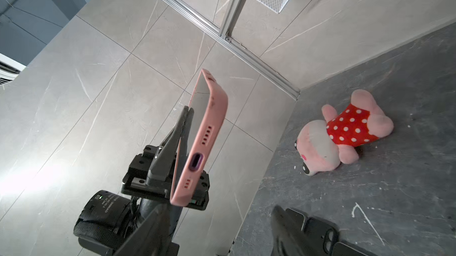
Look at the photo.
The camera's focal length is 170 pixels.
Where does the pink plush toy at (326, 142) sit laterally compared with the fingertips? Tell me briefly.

Approximately 229 millimeters to the right.

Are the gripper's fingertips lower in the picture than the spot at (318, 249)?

No.

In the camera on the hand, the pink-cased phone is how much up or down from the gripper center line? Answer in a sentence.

Offset is 48 millimeters up.

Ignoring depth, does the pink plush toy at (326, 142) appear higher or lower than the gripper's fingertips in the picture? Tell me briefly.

The pink plush toy at (326, 142) is higher in the picture.

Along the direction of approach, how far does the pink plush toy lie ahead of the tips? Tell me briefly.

Estimated 243 millimeters.

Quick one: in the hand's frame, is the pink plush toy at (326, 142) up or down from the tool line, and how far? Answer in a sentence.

It's 121 millimeters down in the gripper's frame.

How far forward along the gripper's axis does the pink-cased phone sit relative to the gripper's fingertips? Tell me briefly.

About 14 millimeters along the axis.

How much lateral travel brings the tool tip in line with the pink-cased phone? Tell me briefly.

Looks like 4 millimeters to the left.

